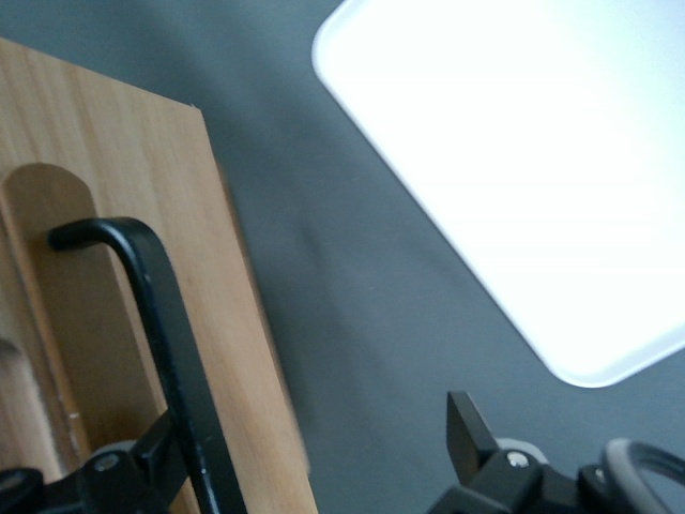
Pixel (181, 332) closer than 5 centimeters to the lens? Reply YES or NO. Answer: NO
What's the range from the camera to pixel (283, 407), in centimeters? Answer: Close to 23.0 centimeters.
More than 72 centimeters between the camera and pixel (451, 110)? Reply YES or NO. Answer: NO
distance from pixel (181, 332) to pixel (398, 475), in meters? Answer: I get 0.361 meters.
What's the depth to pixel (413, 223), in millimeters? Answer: Depth: 365 millimeters.
